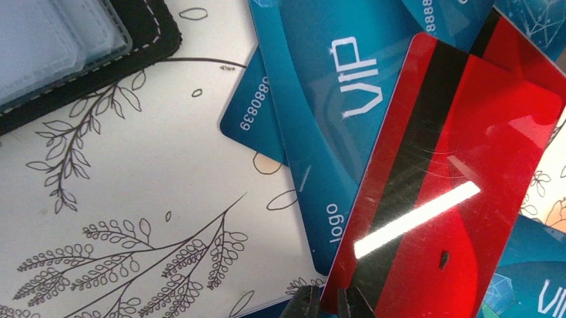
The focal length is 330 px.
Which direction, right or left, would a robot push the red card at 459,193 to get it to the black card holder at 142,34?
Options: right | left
left
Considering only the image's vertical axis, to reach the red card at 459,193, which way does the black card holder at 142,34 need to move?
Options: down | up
down
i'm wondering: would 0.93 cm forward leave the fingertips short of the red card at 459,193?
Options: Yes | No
Yes
